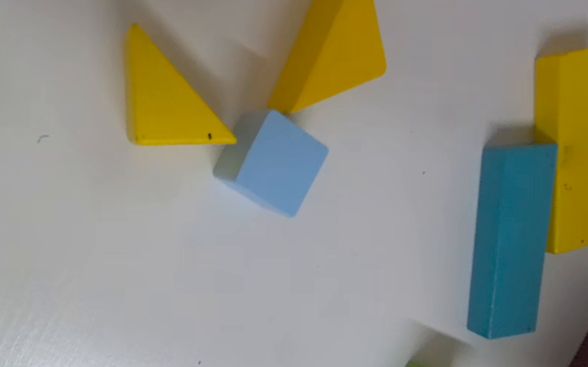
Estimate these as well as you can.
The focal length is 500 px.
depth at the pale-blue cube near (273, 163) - 197 mm
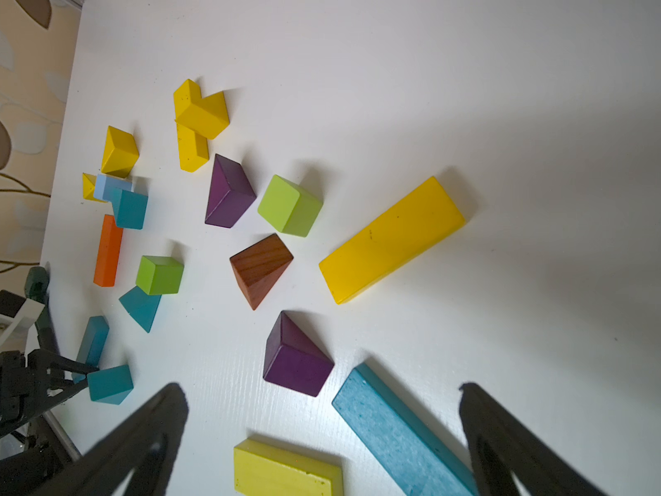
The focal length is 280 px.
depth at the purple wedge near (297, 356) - 186 mm
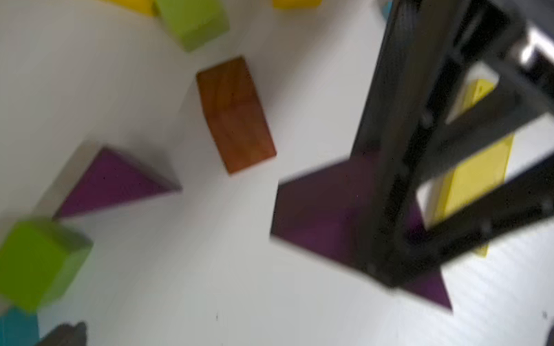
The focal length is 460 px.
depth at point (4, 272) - 233 mm
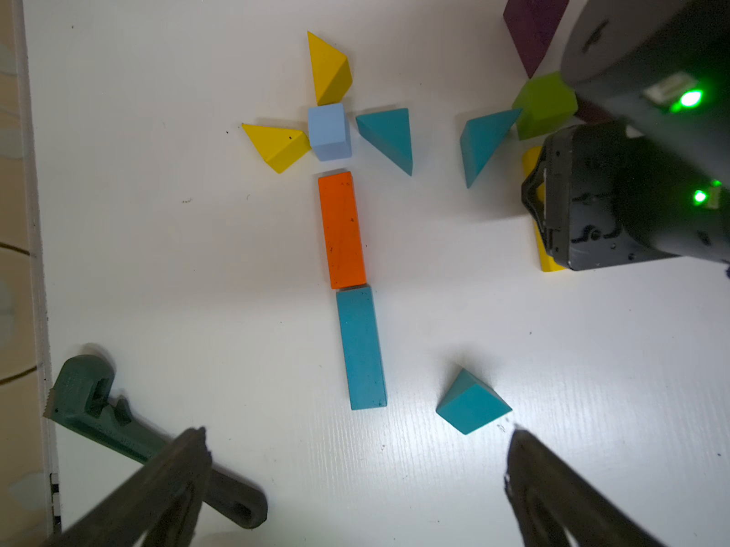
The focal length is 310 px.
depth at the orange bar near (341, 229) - 251 mm
